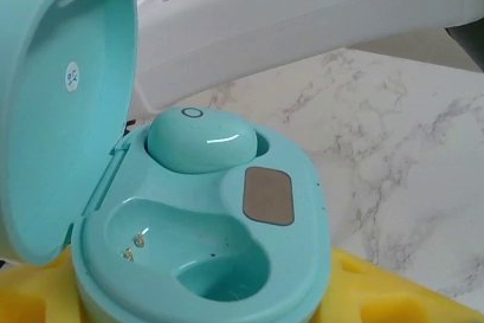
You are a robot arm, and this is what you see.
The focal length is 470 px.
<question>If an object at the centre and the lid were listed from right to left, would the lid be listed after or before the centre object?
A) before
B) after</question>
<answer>B)</answer>
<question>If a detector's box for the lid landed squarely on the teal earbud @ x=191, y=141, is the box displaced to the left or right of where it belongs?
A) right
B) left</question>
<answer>A)</answer>
